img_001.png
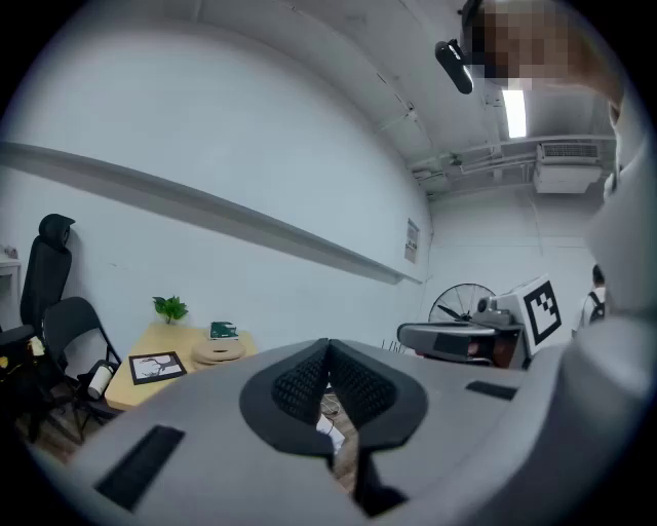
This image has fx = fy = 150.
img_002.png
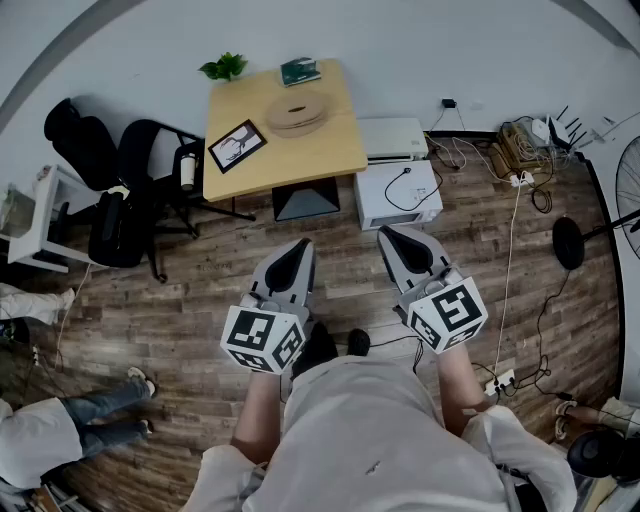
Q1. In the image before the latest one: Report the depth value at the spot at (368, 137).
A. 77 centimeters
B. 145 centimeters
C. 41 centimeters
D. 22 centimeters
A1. B. 145 centimeters

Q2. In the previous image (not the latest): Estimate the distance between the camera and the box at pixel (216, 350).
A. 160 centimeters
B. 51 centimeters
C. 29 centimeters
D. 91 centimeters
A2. B. 51 centimeters

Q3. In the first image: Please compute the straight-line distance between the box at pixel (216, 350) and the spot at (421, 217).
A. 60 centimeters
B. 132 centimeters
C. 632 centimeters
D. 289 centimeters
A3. D. 289 centimeters

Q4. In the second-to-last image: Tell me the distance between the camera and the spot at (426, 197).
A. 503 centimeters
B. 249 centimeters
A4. B. 249 centimeters

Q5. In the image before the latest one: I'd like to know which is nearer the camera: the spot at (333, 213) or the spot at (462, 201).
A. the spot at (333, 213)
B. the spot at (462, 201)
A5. A. the spot at (333, 213)

